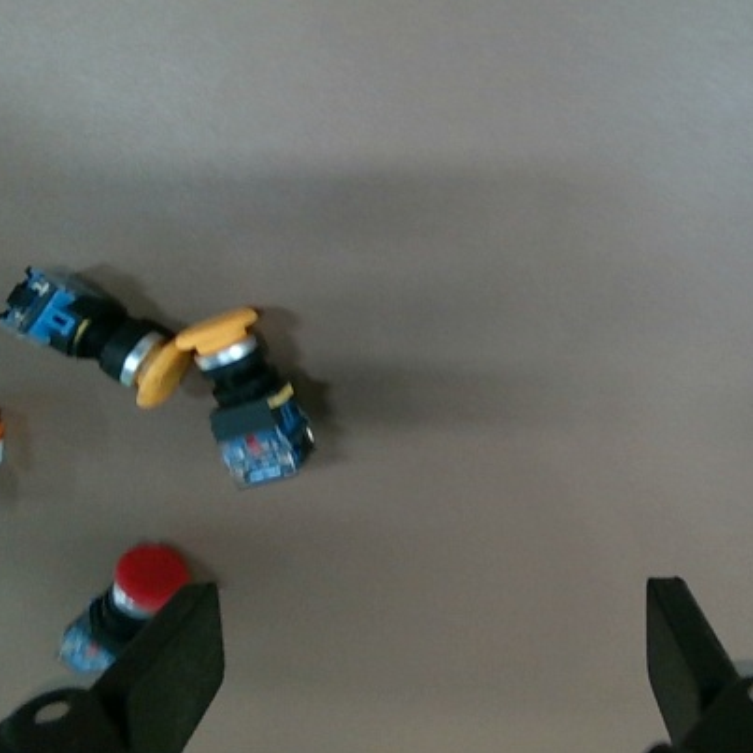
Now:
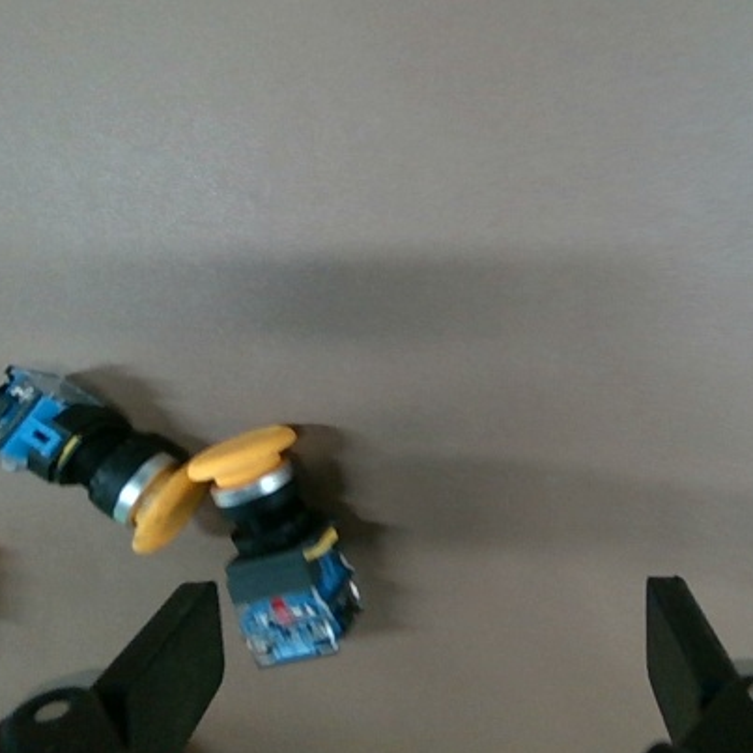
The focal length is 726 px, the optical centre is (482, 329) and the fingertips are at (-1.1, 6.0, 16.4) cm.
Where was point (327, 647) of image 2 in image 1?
[290, 471]
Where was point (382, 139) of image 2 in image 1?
[314, 80]
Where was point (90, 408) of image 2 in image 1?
[93, 299]
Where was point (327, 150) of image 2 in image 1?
[271, 89]
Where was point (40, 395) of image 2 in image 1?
[55, 289]
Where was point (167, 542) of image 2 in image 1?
[163, 400]
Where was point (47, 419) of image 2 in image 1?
[63, 307]
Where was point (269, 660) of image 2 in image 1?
[246, 483]
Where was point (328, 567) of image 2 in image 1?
[287, 413]
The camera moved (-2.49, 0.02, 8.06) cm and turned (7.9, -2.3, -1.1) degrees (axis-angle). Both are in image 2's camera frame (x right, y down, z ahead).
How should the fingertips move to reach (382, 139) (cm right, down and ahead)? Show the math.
In image 1: (314, 80)
Lens distortion: small
Corrected for the turn = (314, 80) rotated by (-7.9, 2.3, 1.1) degrees = (354, 186)
Disparity in y = 186 - 139 = 47 px
Pixels from centre = 186 - 329 = -143 px
Depth = (focal length * move down - pixels from centre * move ahead) / disparity = (726 * 0.02 - (-143) * 8.06) / 47 = (14.52 - (-1152.58)) / 47 = 1167.1 / 47 = 24.8 cm
Right of the camera = (x - centre x) * depth / focal length = (382 - 482) * 24.8 / 726 = -3.4 cm
Down from the camera = (y - centre y) * depth / focal length = (139 - 329) * 24.8 / 726 = -6.5 cm
Offset = (right, down, depth) - fingertips = (-3.4, -6.5, 24.8) - (-1.1, 6.0, 16.4) = (-2.3, -12.5, 8.4) cm
Between the fingers? no
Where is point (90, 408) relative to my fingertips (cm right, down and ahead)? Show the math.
In image 1: (93, 299)
Lens distortion: small
Corrected for the turn = (93, 299) rotated by (-7.9, 2.3, 1.1) degrees = (128, 392)
Disparity in x = 128 - 90 = 38 px
Pixels from centre = 128 - 482 = -354 px
Depth = (focal length * move right - pixels from centre * move ahead) / disparity = (726 * (-2.49) - (-354) * 8.06) / 38 = (-1807.74 - (-2853.24)) / 38 = 1045.5 / 38 = 27.5 cm
Right of the camera = (x - centre x) * depth / focal length = (90 - 482) * 27.5 / 726 = -14.8 cm
Down from the camera = (y - centre y) * depth / focal length = (408 - 329) * 27.5 / 726 = 3.0 cm
Offset = (right, down, depth) - fingertips = (-14.8, 3.0, 27.5) - (-1.1, 6.0, 16.4) = (-13.7, -3.0, 11.1) cm
Between the fingers? no
